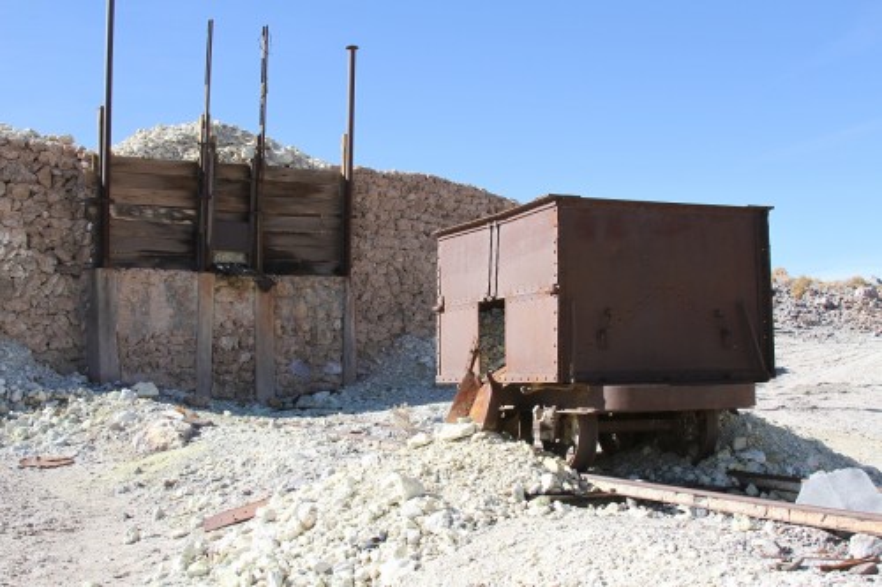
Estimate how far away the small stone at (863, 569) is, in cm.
478.1
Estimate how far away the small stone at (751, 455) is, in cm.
854.7
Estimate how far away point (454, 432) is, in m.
8.19
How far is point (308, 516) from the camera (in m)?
6.76
